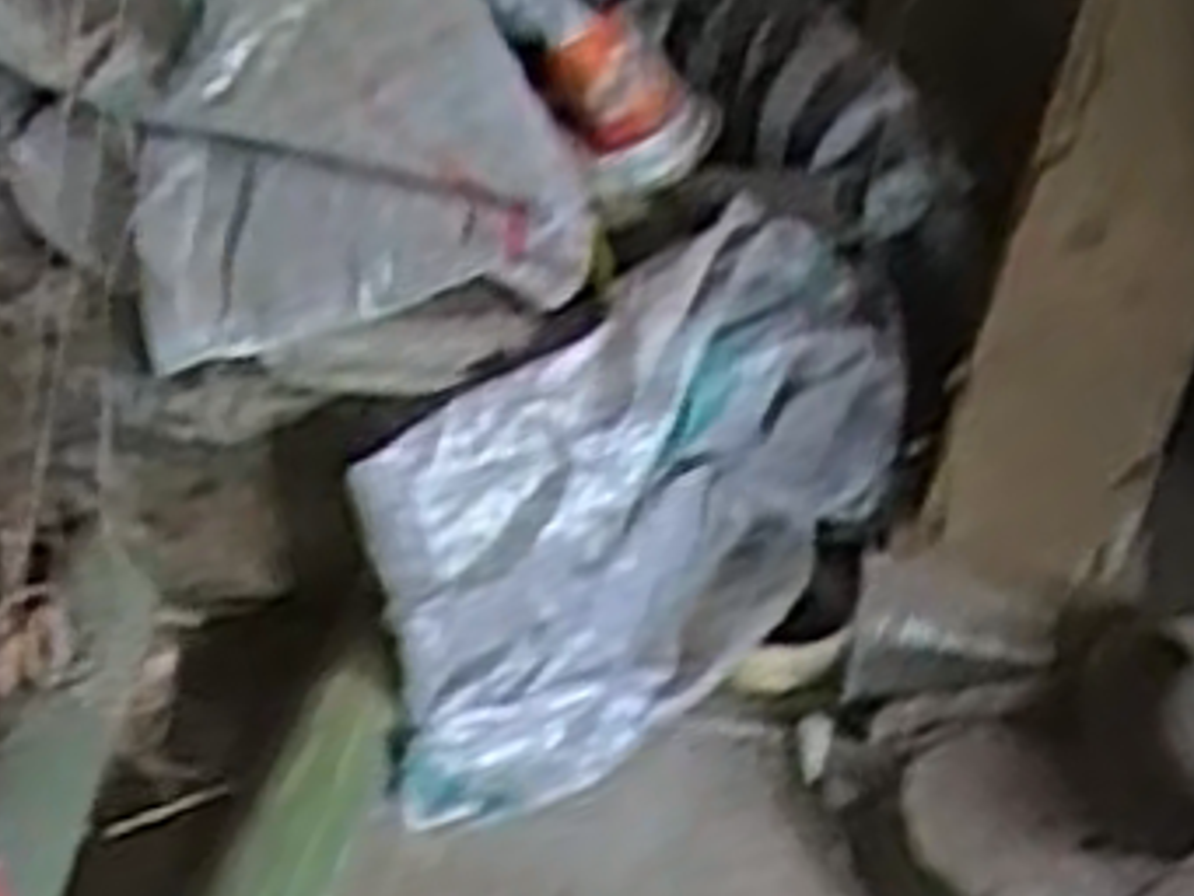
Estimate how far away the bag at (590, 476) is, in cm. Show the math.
Endpoints: (401, 680), (899, 335)
Physical span ≈ 26.3 cm
Span in the image = √((899 - 401)² + (680 - 335)²) = 606 px
Focal length ≈ 2220 px
Distance = focal length · physical span / span in the image = 2220 · 26.3 / 606 = 96.3 cm
